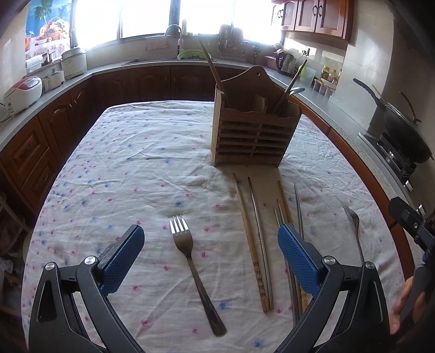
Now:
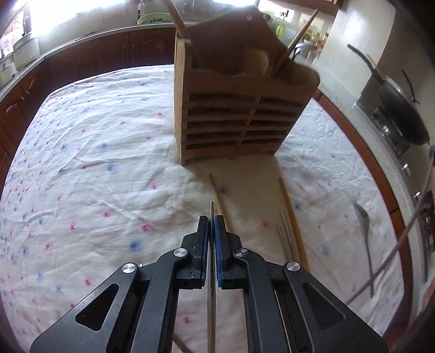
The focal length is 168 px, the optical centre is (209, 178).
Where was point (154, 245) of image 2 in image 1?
[192, 205]
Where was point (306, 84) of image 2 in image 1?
[292, 115]
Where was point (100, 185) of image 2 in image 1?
[159, 170]
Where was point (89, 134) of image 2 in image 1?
[150, 141]
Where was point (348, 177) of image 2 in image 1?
[341, 188]
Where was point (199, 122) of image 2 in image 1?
[227, 138]
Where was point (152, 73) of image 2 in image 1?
[195, 106]
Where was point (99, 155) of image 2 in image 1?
[159, 153]
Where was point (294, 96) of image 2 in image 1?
[284, 123]
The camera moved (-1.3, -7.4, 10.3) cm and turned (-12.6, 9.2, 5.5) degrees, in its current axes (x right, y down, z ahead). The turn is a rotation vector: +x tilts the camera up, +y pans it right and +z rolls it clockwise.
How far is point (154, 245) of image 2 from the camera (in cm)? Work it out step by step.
Same point in image 1: (192, 205)
Lens distortion: too large to triangulate
Estimated depth ≈ 14.4 cm
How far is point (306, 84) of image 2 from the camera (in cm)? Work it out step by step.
Same point in image 1: (292, 115)
Lens distortion: too large to triangulate
Estimated depth ≈ 14.5 cm
